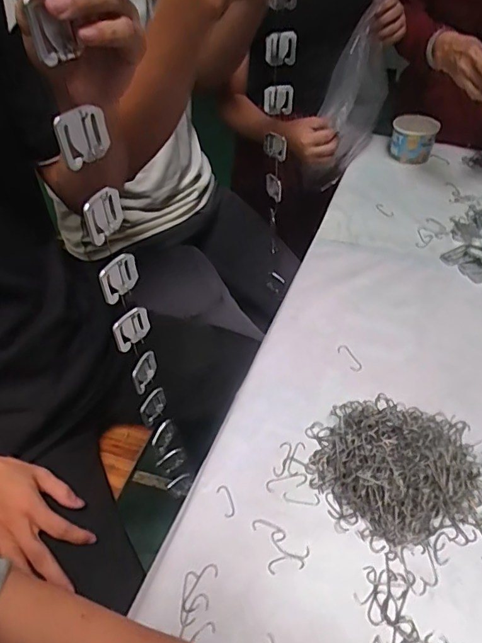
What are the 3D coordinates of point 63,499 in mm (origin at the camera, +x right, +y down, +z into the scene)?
(-201, 202, 555)

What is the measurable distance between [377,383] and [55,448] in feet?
1.36

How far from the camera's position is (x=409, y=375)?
23.71 inches

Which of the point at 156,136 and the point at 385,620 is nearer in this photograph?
the point at 385,620

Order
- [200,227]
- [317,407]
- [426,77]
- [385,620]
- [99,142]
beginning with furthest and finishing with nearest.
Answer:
[426,77] → [200,227] → [317,407] → [385,620] → [99,142]

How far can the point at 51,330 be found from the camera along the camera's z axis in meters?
0.63

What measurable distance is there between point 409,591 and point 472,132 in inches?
38.20

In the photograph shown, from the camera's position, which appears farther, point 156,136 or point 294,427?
point 156,136

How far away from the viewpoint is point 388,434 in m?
0.48

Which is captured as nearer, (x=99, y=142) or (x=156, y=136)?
(x=99, y=142)

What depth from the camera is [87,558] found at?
1.747ft

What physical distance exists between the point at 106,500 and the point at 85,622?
0.31 meters

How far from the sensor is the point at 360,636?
400mm

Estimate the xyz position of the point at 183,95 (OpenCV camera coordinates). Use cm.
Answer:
(-6.8, -26.8, 57.9)

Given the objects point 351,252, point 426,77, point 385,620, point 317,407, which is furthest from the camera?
point 426,77

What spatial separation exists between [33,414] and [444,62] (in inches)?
35.08

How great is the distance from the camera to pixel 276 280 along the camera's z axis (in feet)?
3.11

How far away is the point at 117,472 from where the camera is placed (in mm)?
703

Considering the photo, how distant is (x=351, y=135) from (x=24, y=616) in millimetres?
950

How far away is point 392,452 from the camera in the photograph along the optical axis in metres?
0.47

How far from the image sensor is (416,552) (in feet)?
1.46

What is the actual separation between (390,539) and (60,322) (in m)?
0.47

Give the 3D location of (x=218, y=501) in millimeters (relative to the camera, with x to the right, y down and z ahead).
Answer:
(-22, 182, 489)
